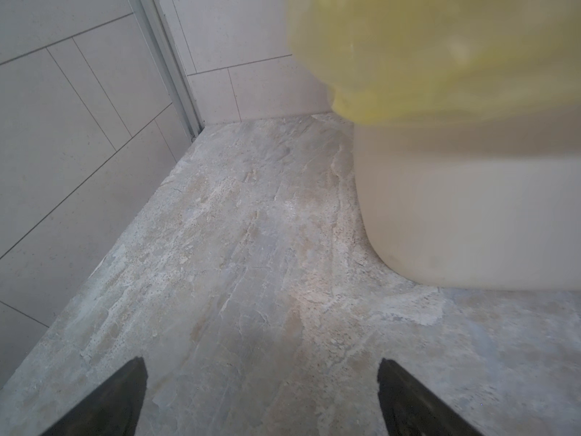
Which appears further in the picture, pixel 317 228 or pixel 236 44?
pixel 236 44

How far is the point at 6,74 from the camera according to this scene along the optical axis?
20.8 cm

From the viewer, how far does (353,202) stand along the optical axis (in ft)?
0.845

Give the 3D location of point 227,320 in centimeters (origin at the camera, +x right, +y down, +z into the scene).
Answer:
(-5.1, 7.6, 18.6)

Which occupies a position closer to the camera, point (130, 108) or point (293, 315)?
point (293, 315)

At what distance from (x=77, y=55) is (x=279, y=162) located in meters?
0.273

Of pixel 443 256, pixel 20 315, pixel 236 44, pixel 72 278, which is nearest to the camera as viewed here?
pixel 443 256

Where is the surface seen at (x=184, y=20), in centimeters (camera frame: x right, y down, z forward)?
(-17.0, -29.1, 38.2)

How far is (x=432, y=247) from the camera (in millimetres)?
170

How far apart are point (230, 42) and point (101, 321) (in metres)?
0.404

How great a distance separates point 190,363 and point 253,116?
401 mm

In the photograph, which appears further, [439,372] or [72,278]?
[72,278]

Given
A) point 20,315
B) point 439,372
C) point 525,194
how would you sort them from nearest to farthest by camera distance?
point 525,194 < point 439,372 < point 20,315

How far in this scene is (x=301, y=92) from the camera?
1.356 feet

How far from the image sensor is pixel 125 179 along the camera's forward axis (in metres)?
0.326

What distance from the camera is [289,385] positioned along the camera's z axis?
0.495ft

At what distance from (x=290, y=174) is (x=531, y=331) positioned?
0.235 metres

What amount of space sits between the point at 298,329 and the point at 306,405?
0.043m

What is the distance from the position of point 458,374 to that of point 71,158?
1.308 ft

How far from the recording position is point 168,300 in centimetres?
20.5

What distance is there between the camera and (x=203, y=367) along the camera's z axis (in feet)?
0.535

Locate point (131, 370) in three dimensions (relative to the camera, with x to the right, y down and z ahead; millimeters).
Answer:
(-55, 49, 75)

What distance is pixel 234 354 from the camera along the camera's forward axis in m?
0.167
